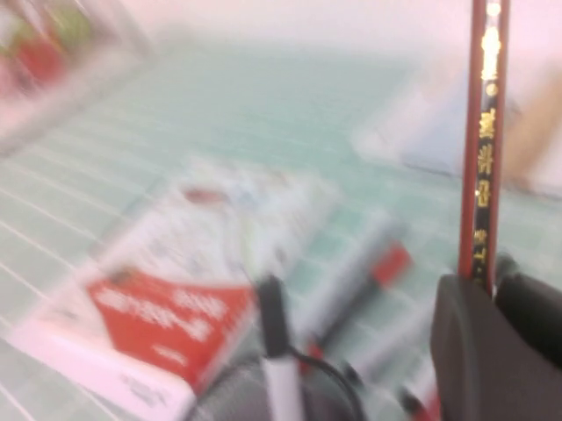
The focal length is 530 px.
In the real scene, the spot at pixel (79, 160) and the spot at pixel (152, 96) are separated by 15cm, point to point.
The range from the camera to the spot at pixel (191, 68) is 75cm.
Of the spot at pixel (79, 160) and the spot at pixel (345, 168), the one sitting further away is the spot at pixel (79, 160).
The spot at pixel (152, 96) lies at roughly 72cm from the camera.
